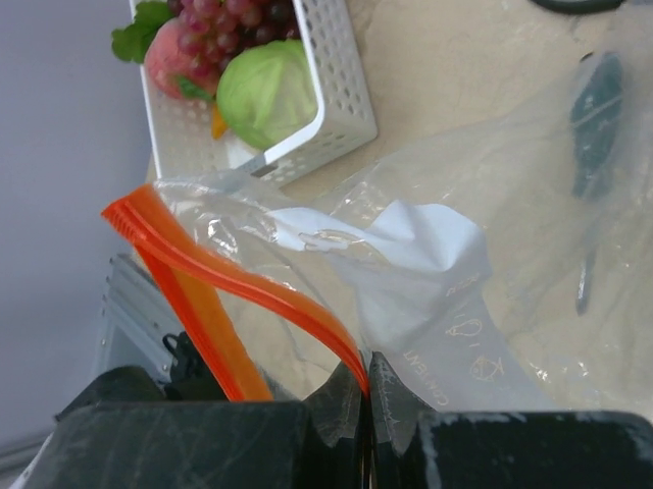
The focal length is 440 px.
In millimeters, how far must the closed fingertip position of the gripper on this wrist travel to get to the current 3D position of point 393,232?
98

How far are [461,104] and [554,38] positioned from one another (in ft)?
0.244

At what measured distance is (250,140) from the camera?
36.2 cm

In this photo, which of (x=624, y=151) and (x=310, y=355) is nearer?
(x=624, y=151)

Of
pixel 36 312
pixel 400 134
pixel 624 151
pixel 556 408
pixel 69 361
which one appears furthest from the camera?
pixel 69 361

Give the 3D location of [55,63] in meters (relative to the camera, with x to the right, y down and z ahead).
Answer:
(-0.301, -0.202, 0.527)

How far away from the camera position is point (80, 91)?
1.817 feet

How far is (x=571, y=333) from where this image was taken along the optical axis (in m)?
0.269

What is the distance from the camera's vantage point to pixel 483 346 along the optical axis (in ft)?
0.944

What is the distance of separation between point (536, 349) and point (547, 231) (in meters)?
0.079

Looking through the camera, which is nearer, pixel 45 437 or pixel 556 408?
pixel 556 408

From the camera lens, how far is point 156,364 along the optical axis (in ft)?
1.966

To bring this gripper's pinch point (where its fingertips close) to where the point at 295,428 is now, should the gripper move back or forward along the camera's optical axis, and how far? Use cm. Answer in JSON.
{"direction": "back", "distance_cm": 11.3}

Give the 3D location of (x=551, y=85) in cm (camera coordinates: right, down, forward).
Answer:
(15.1, -10.7, 28.3)

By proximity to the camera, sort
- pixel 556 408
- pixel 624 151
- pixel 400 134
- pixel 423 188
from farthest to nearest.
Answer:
1. pixel 400 134
2. pixel 423 188
3. pixel 556 408
4. pixel 624 151

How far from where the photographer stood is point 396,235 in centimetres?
23.0

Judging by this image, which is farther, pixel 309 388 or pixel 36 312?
pixel 36 312

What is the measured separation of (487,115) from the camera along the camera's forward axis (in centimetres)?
31.3

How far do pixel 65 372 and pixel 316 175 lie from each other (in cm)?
53.0

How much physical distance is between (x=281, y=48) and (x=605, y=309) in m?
0.289

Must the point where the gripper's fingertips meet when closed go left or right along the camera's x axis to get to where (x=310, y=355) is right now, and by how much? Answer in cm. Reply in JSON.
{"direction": "left", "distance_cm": 2.7}

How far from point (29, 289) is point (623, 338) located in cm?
66.7

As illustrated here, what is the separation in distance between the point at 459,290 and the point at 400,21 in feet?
0.761

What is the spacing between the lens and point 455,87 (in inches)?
12.96

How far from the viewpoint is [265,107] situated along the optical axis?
0.329m

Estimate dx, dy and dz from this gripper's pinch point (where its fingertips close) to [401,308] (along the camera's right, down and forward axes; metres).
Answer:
(0.029, -0.002, 0.100)

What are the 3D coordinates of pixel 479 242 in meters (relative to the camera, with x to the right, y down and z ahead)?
(0.096, -0.001, 0.270)
